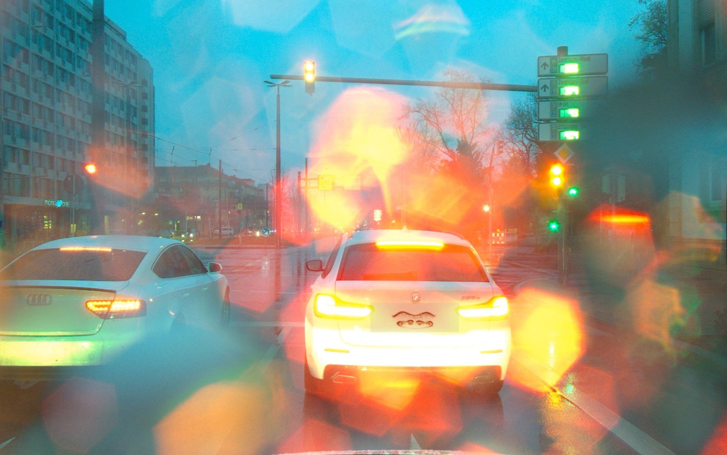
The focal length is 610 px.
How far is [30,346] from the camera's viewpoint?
4.87 m

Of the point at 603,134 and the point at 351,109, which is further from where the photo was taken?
the point at 351,109

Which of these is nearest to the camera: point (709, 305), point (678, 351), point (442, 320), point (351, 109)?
point (442, 320)

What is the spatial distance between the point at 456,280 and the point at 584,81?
13.0m

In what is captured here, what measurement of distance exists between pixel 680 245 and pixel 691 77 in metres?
4.62

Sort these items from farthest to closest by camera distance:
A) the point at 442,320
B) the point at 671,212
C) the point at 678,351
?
the point at 671,212 → the point at 678,351 → the point at 442,320

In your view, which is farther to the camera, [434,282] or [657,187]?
[657,187]

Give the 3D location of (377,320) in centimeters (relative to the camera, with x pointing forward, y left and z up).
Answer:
(485, -6, -73)

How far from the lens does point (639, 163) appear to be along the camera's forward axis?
52.1 feet

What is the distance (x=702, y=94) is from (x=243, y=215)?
33.0 meters

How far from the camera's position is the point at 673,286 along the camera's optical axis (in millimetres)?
15066

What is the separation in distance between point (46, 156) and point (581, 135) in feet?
245

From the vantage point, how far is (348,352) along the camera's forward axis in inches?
178

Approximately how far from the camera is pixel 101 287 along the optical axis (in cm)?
508

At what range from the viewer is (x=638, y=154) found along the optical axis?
52.1ft

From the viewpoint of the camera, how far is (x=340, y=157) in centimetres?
6924

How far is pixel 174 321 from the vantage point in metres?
5.54

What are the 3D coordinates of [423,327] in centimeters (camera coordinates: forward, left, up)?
(485, -43, -79)

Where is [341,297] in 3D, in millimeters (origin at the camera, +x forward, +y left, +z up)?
(4878, 223, -562)

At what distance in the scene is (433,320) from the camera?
15.8ft

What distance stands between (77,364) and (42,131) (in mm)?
80060

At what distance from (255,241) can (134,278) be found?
39.5 meters

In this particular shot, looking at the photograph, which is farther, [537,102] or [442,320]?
[537,102]
